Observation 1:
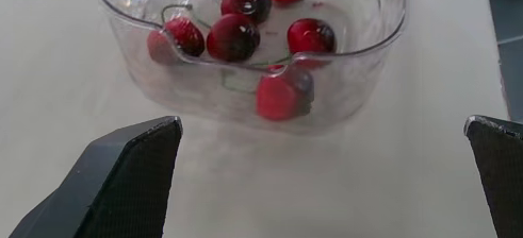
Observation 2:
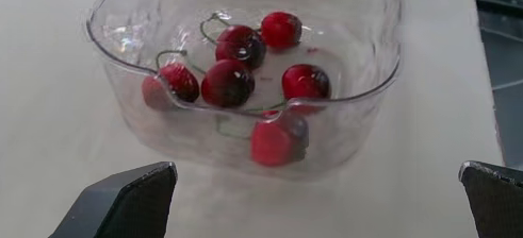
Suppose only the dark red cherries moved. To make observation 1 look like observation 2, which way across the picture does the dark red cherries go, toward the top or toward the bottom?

toward the bottom

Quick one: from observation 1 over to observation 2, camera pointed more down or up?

up

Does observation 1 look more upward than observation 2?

no

